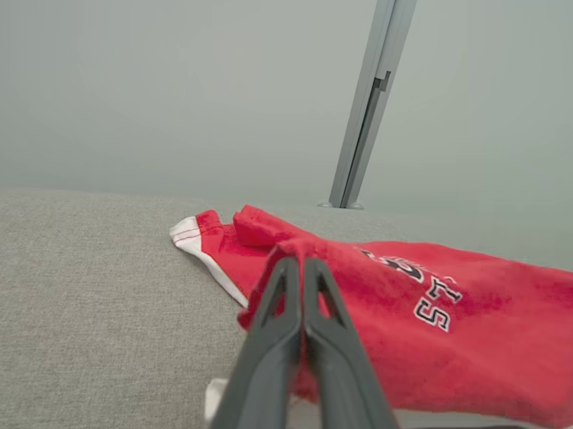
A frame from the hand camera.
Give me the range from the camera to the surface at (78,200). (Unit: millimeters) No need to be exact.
385 mm

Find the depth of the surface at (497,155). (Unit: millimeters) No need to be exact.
784 mm

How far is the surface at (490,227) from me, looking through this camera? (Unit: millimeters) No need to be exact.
495 mm

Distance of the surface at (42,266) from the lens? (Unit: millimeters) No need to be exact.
270 mm

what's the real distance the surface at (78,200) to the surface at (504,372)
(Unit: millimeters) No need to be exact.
392 mm

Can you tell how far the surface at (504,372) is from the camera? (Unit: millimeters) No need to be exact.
181 mm

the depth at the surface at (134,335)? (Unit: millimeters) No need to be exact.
225 mm

